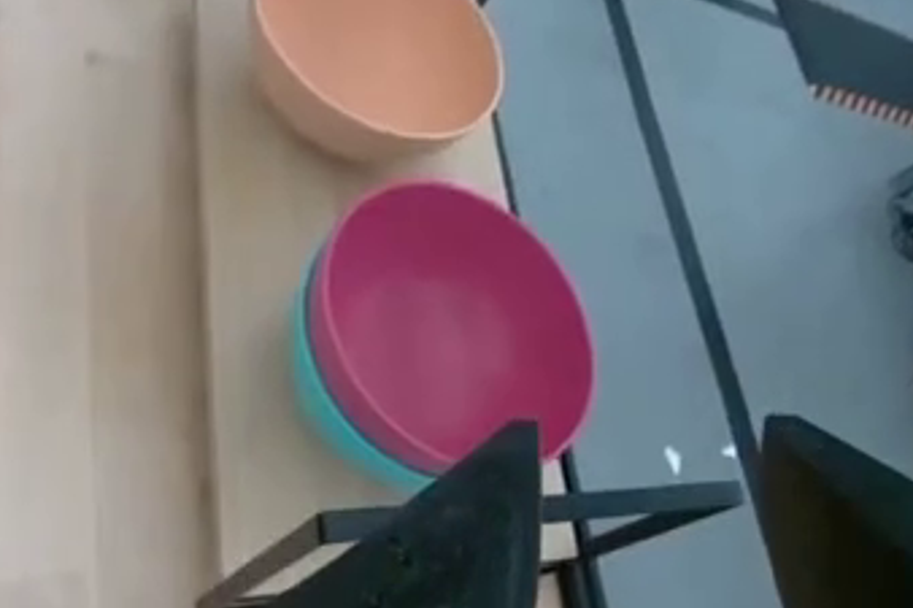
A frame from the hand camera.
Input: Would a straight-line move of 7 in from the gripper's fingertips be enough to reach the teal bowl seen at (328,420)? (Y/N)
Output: N
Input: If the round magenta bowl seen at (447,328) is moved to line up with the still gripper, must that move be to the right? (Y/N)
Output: Y
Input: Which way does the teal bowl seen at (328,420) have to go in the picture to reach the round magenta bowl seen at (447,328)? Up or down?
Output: up
